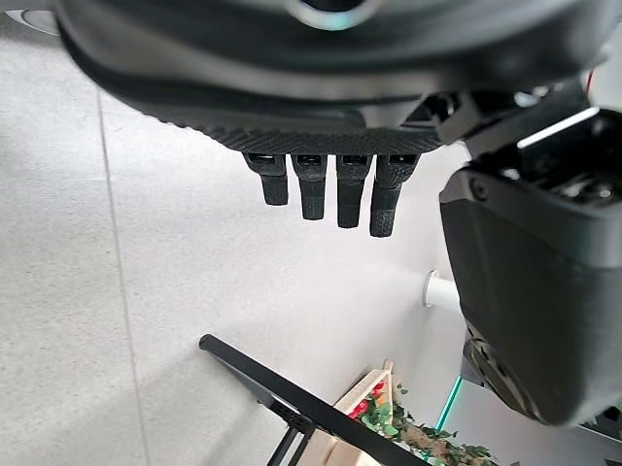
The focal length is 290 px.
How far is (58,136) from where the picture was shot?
0.39 m

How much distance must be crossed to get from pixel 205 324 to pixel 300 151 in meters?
0.61

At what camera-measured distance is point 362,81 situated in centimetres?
4.9

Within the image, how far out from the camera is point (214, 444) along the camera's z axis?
0.67 meters

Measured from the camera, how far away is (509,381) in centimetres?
7.6

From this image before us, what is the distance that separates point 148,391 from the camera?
20.94 inches

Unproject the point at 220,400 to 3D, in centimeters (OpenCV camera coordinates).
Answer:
(-24.0, 35.7, 66.7)

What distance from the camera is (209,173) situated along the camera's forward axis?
566mm

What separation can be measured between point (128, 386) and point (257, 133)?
1.984ft

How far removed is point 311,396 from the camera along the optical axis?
45.6 centimetres

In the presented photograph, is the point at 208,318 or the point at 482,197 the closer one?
the point at 482,197

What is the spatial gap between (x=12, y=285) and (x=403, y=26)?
534 mm

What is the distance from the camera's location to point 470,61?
0.147 feet

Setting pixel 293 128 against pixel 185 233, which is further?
pixel 185 233

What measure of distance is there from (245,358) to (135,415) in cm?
21.0

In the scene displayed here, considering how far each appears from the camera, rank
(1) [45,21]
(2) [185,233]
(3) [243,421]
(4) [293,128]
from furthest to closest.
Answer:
(3) [243,421] > (2) [185,233] > (1) [45,21] > (4) [293,128]

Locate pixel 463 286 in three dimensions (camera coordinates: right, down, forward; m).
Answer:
(0.037, 0.012, 0.080)

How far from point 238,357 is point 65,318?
10.46 inches

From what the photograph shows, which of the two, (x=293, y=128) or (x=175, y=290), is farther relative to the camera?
(x=175, y=290)

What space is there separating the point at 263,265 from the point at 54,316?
386mm

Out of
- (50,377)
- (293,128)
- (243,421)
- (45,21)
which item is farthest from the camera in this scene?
(243,421)

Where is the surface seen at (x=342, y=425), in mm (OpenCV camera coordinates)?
(22, 254, 410)

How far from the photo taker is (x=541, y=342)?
0.206ft
